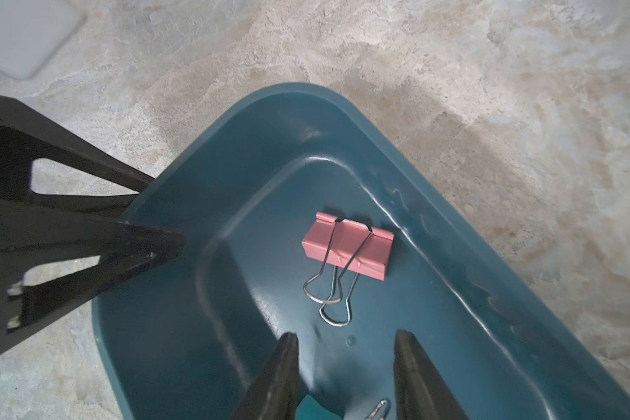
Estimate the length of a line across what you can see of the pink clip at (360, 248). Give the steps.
True size ≈ 5.1 cm
Edges: (307, 232), (389, 257)
Size in pixels = √((389 − 307)² + (257 − 232)²) = 86 px
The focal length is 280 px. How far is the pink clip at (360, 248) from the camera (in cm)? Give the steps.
Distance from the camera = focal length × true size ÷ size in pixels = 280 × 5.1 ÷ 86 = 16.6 cm
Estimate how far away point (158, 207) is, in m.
0.16
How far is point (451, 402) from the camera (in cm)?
6.5
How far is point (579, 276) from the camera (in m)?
0.15
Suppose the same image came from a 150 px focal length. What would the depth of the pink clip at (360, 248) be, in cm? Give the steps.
Distance from the camera = focal length × true size ÷ size in pixels = 150 × 5.1 ÷ 86 = 8.9 cm
